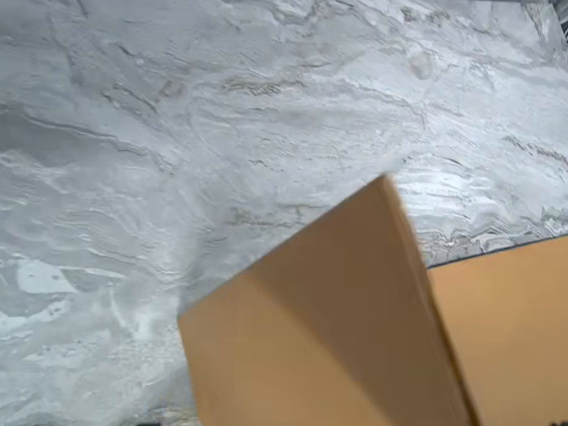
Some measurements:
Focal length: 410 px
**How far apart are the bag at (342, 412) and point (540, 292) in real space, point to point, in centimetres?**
34.3 centimetres

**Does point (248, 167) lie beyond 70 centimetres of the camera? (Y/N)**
N

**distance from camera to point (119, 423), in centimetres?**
28.6 centimetres

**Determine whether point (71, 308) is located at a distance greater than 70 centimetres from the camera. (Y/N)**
N

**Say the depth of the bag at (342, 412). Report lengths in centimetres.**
15.9 centimetres

